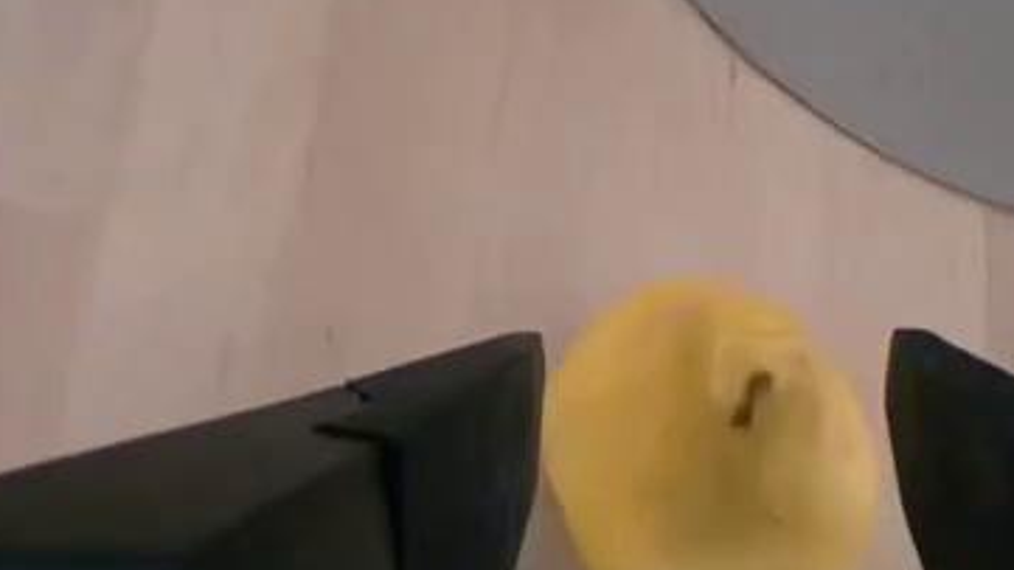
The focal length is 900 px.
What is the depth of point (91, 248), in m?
0.224
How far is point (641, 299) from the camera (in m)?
0.199
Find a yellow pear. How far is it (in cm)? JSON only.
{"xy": [706, 442], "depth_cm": 15.4}
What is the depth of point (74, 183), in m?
0.228
